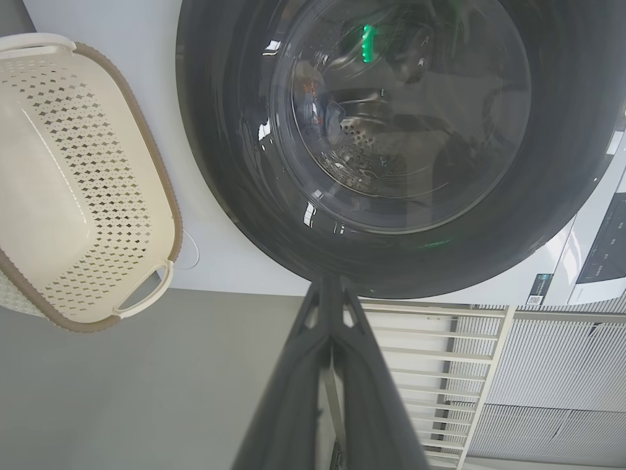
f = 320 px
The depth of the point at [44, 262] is 0.426 m.
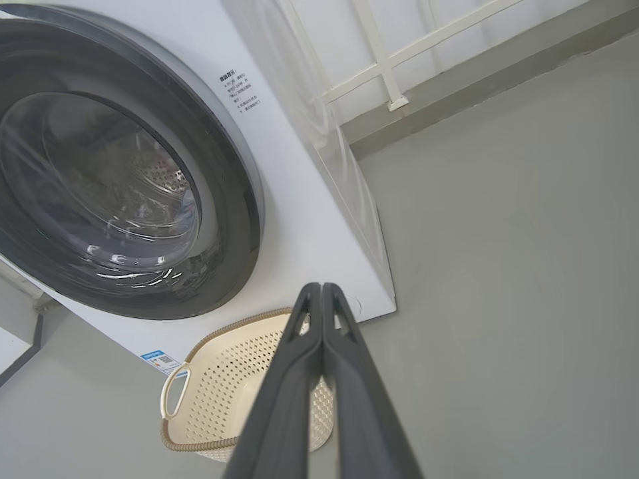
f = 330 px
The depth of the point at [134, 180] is 0.483 m.
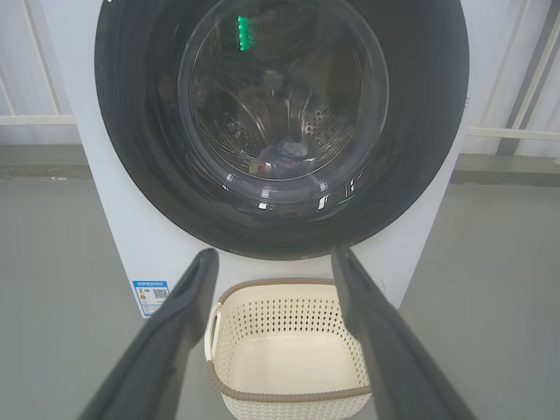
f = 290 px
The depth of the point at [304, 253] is 0.477 m.
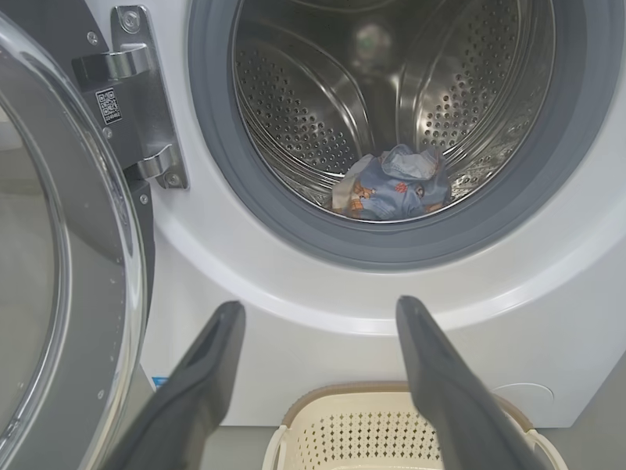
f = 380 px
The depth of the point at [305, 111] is 0.605 m.
